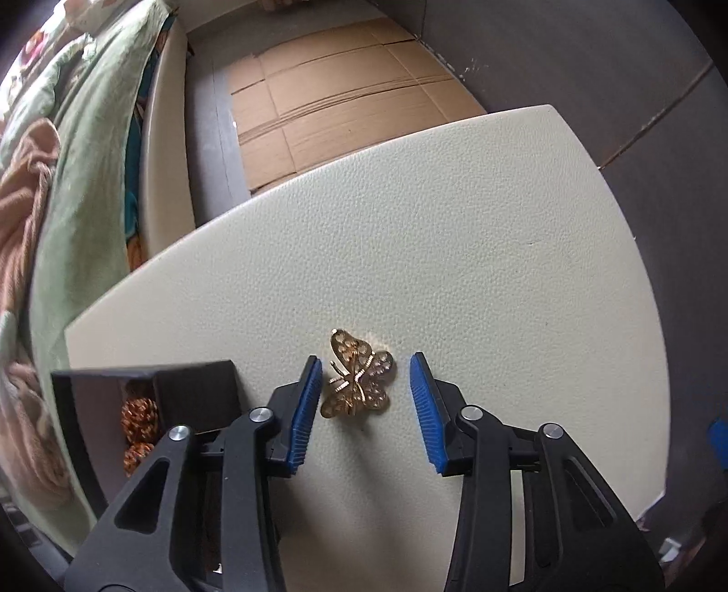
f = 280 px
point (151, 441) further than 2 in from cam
yes
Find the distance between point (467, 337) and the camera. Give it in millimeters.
127 mm
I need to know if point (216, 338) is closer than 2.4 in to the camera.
no
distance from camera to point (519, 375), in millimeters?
123 mm
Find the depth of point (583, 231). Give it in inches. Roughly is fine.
5 in
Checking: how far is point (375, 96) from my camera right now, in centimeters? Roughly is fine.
66 cm
